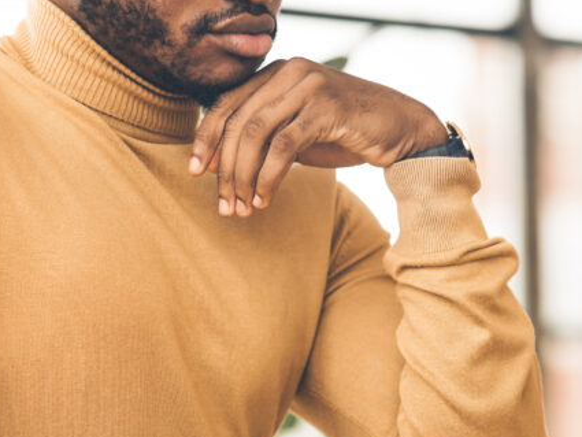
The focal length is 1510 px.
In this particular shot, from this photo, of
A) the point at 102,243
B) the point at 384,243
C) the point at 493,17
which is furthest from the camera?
the point at 493,17

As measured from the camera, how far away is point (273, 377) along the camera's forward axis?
1688 millimetres

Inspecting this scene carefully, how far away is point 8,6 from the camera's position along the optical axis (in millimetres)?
3393

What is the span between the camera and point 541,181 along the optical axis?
427 centimetres

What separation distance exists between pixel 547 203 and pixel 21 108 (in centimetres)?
286

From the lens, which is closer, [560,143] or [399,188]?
[399,188]

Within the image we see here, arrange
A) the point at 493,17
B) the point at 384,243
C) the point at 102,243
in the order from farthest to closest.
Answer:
the point at 493,17 → the point at 384,243 → the point at 102,243

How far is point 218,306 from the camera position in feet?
5.39

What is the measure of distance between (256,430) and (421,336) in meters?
0.23

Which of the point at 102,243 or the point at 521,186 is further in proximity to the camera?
the point at 521,186

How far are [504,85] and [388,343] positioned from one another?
2.57 metres

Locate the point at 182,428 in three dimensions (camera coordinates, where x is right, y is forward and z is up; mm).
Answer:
(-111, 1599, -217)

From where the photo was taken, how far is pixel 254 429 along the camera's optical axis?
67.1 inches

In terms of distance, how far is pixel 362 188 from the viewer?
373 centimetres

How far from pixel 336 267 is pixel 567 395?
8.70ft

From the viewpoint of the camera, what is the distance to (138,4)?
1.63m

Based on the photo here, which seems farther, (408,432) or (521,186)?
(521,186)

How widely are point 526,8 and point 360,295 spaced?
2609 millimetres

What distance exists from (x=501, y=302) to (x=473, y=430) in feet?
0.45

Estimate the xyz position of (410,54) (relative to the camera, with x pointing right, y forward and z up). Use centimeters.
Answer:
(32, 401, 44)

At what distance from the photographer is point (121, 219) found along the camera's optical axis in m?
1.59

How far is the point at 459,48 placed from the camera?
162 inches

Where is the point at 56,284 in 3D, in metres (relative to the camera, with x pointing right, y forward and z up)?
(-0.23, 1.51, -0.06)
